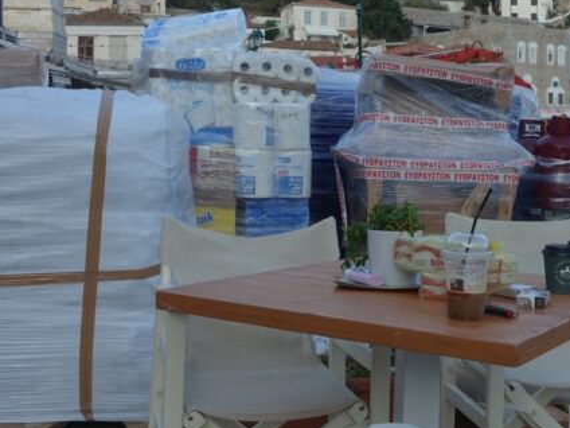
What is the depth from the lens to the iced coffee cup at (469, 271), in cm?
225.6
